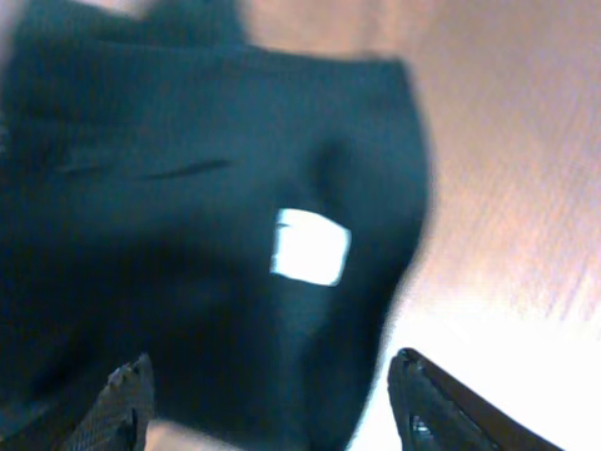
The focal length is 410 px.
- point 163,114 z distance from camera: 8.9 inches
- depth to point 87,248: 8.1 inches
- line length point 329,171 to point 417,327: 3.7 inches
